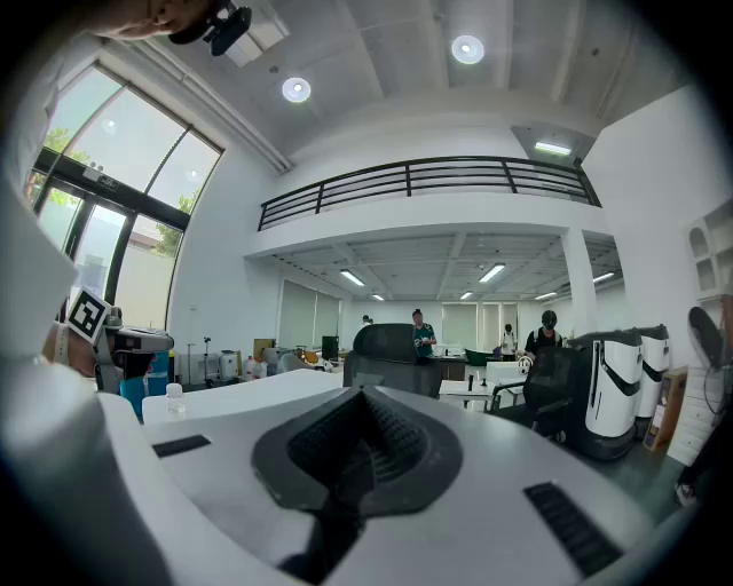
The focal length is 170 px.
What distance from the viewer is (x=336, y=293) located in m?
6.07

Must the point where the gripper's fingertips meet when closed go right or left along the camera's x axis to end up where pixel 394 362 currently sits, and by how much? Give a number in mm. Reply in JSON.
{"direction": "right", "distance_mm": 127}

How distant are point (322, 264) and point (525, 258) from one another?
14.195 feet

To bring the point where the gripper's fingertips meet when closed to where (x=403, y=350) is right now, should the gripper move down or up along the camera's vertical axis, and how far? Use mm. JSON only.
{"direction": "down", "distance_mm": 155}

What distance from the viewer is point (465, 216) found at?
170.7 centimetres

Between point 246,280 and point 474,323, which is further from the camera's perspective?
point 474,323

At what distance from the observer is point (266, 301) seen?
3483 millimetres

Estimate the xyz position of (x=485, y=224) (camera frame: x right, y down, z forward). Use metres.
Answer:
(1.363, -0.869, 1.677)

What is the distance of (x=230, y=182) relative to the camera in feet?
7.86

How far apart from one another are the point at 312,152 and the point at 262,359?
4562 millimetres

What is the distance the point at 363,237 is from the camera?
2230 mm

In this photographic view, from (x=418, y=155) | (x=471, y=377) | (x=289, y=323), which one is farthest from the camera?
(x=289, y=323)

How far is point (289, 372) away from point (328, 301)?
15.737 feet

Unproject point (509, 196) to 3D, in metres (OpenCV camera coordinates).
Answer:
(1.707, -1.249, 1.542)

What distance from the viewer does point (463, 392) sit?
1486 millimetres

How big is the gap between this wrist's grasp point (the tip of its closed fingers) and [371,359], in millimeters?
734

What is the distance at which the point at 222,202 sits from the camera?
2.35 m

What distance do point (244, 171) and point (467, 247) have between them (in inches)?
180.37

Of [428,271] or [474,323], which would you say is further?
[474,323]

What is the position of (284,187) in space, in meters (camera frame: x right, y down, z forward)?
(-1.779, -2.452, 3.152)

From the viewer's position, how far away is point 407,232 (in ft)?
6.74

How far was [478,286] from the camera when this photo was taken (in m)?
4.68

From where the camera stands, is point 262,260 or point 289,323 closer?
point 262,260

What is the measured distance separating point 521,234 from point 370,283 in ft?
12.81

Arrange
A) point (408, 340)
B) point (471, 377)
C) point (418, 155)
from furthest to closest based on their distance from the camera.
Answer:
1. point (418, 155)
2. point (471, 377)
3. point (408, 340)

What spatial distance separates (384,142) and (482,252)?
270.9cm

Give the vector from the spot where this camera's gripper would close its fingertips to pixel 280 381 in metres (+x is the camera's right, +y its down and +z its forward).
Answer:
(-0.566, 0.487, 0.908)
